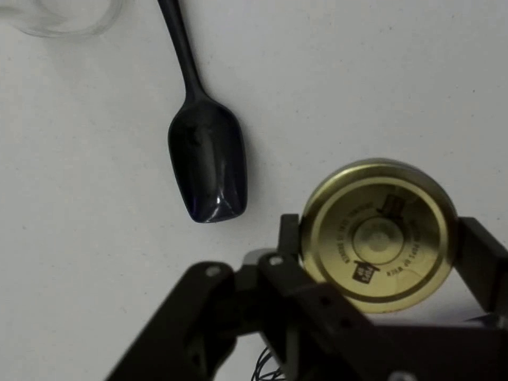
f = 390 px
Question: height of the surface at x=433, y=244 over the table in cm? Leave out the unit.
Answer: 13

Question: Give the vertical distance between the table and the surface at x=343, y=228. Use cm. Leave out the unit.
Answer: 13

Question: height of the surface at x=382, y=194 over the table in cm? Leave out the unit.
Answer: 13

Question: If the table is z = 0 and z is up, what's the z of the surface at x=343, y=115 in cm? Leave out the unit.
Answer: 0

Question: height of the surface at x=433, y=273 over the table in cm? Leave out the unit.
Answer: 13

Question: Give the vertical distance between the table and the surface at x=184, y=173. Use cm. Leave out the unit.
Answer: 2

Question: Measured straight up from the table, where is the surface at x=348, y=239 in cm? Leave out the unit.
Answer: 13

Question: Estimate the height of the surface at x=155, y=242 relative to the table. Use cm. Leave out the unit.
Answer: 0

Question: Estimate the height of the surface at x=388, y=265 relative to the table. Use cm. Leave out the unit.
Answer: 13

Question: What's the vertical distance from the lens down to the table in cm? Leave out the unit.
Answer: 28

